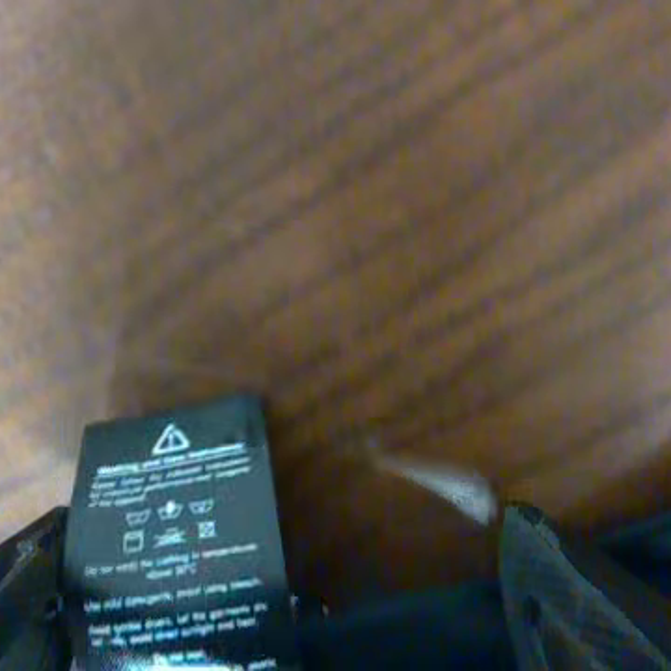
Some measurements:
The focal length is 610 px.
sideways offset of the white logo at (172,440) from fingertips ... Left by 0.7 in
